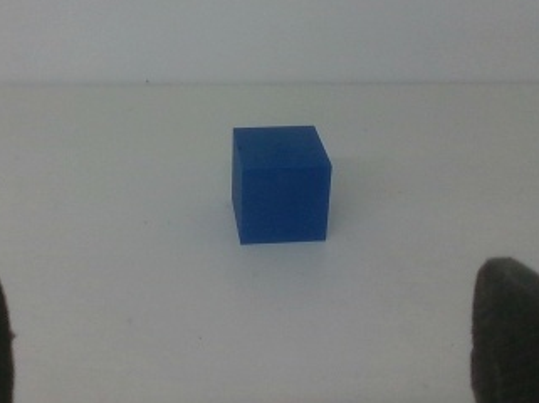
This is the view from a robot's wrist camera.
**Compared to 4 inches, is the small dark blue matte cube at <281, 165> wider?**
no

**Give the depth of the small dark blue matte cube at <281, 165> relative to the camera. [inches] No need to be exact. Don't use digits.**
sixteen inches

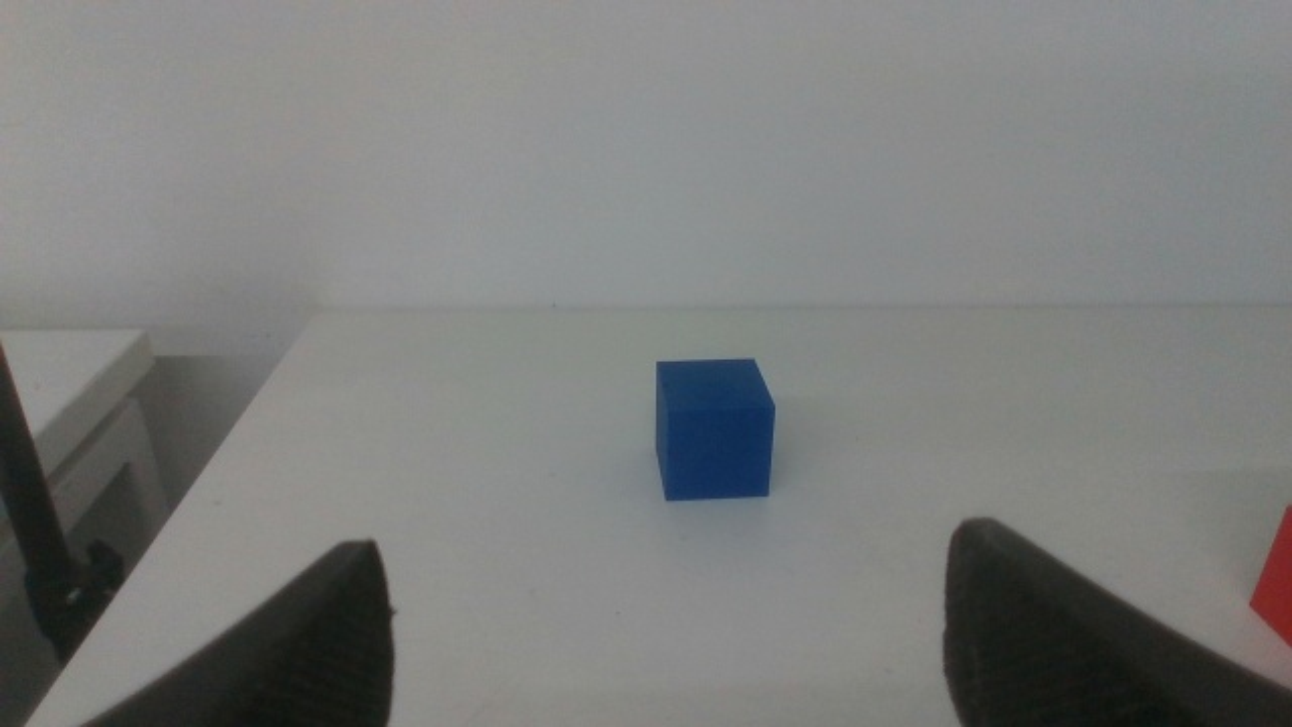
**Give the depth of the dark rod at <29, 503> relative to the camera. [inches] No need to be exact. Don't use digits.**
eighteen inches

